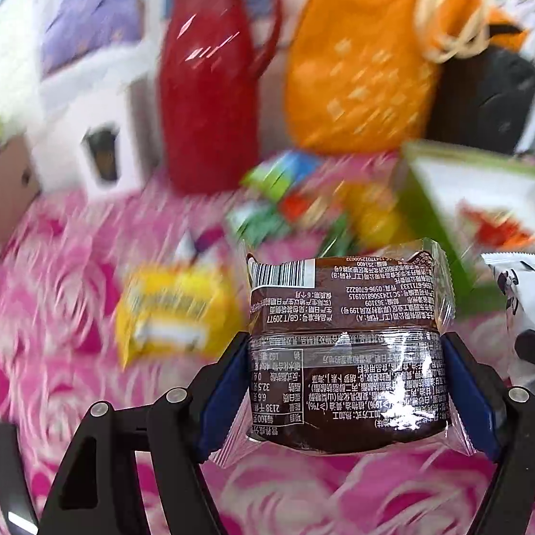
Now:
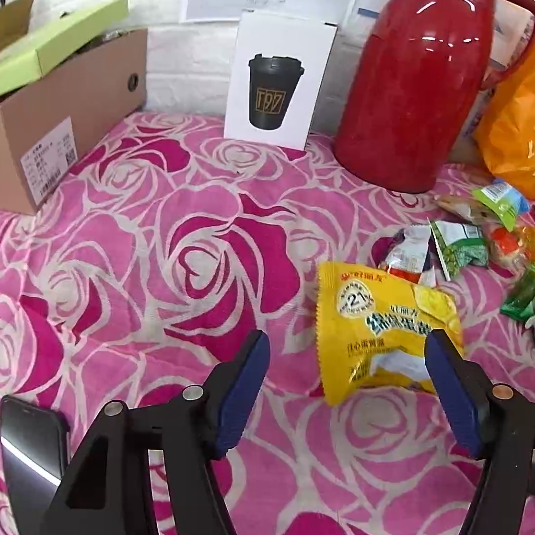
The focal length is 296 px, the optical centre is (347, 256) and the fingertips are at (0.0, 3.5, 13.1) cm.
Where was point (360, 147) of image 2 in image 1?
[180, 168]
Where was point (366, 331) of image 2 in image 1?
[133, 316]
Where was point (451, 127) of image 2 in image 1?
[241, 121]
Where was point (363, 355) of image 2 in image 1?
[130, 333]
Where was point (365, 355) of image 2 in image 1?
[131, 333]
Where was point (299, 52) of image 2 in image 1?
[113, 113]
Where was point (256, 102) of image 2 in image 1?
[100, 164]
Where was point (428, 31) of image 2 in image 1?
[193, 49]
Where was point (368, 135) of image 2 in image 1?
[180, 156]
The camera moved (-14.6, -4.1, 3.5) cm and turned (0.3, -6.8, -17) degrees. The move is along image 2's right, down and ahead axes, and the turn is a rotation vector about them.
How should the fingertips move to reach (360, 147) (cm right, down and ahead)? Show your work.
Match in image 1: (180, 168)
Lens distortion: too large to triangulate
Depth by eye ≈ 29.9 cm
Right of the camera ≈ 1.4 cm
Down from the camera ≈ -11.5 cm
Offset = (right, down, depth) − fingertips = (1.4, -11.5, 29.9) − (0.0, 3.5, 13.1) = (1.4, -15.0, 16.8) cm
Between the fingers? no
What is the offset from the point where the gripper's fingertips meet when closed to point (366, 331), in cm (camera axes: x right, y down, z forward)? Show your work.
Match in image 1: (133, 316)
Lens distortion: too large to triangulate
Depth by eye ≈ 14.9 cm
Right of the camera = (x − centre x) × depth ÷ focal length = (366 − 347) × 14.9 ÷ 296 = 1.0 cm
Down from the camera = (y − centre y) × depth ÷ focal length = (331 − 256) × 14.9 ÷ 296 = 3.8 cm
Offset = (right, down, depth) − fingertips = (1.0, 3.8, 14.9) − (0.0, 3.5, 13.1) = (1.0, 0.3, 1.8) cm
Between the fingers? no
